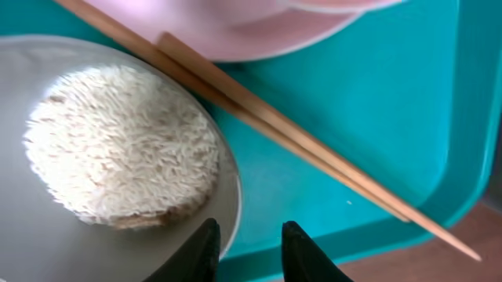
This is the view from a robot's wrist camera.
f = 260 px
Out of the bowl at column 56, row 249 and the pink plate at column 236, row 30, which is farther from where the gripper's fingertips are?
the bowl

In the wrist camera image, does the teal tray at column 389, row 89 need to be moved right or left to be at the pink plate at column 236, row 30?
left

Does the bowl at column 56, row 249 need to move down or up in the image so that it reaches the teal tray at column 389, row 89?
up

